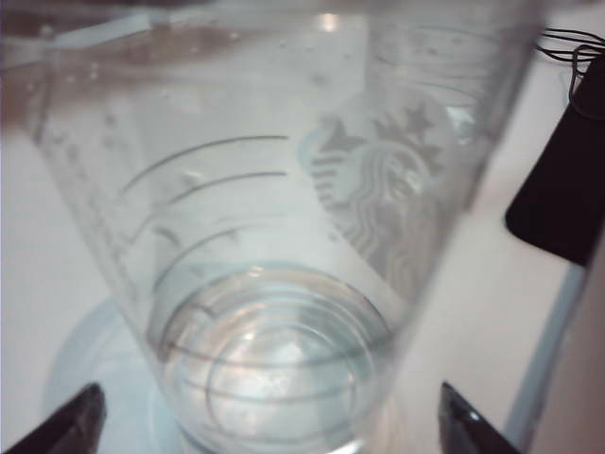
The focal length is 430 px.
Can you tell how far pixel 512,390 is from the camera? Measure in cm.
16.2cm

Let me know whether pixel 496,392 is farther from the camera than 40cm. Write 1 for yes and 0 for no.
0

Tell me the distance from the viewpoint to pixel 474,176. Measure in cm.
27.7cm

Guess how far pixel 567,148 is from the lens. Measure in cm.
29.8cm

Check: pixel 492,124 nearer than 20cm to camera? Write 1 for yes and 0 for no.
0

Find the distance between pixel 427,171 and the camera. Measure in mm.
279mm

